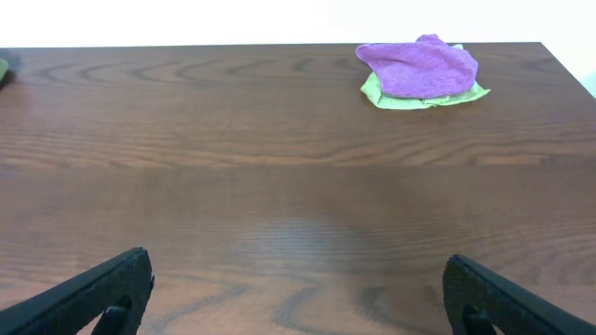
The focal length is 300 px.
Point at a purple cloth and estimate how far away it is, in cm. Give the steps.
Location: (425, 70)
Endpoints: (377, 73), (474, 59)
Apparent size = sqrt((474 - 377)^2 + (73 - 59)^2) = 98 px
Actual size: about 17.0 cm
Distance = focal length * actual size / apparent size = 300 * 17.0 / 98 = 52.0 cm
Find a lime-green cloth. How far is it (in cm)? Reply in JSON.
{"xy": [386, 101], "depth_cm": 54.2}
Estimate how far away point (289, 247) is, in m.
0.383
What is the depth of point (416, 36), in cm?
67.9
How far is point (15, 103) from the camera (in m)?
0.559
